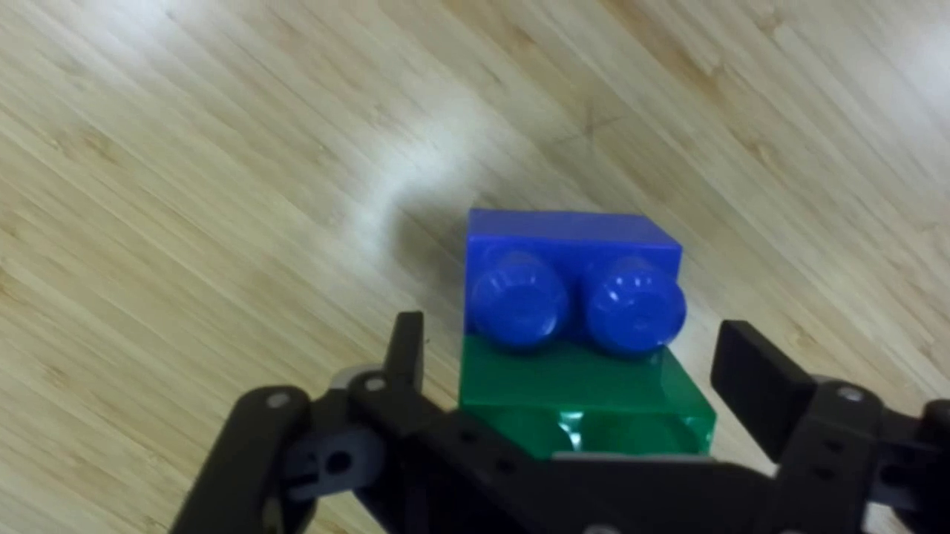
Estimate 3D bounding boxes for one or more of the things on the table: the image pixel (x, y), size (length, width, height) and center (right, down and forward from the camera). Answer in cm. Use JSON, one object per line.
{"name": "blue toy brick", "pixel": [606, 281], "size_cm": [5.6, 2.7, 6.3], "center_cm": [2.6, -0.1, 16.1]}

